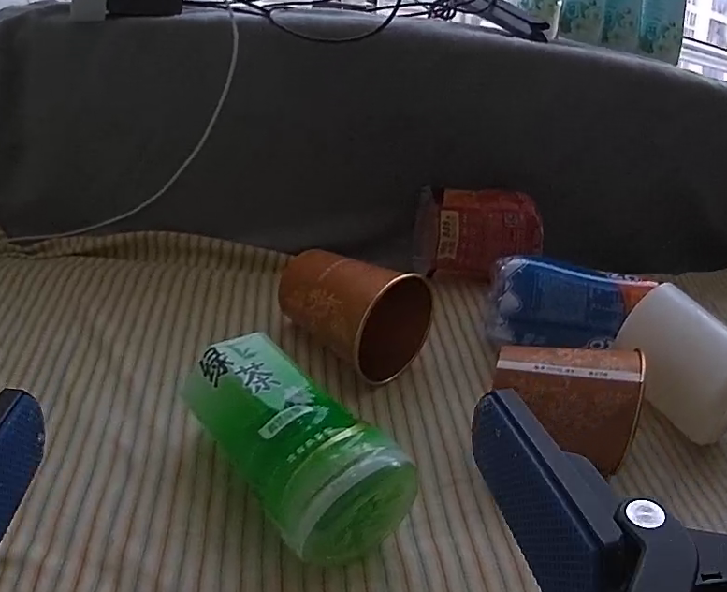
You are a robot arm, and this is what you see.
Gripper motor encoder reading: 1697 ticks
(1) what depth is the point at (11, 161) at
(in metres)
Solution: 0.424 m.
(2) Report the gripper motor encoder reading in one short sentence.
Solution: The gripper motor encoder reads 1697 ticks.
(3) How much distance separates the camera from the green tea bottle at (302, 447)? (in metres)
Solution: 0.232 m.
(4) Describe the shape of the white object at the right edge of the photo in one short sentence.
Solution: It is roughly cylindrical with rounded edges.
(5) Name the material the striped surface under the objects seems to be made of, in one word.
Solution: Fabric
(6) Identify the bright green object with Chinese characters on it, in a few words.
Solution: A bottle of green tea
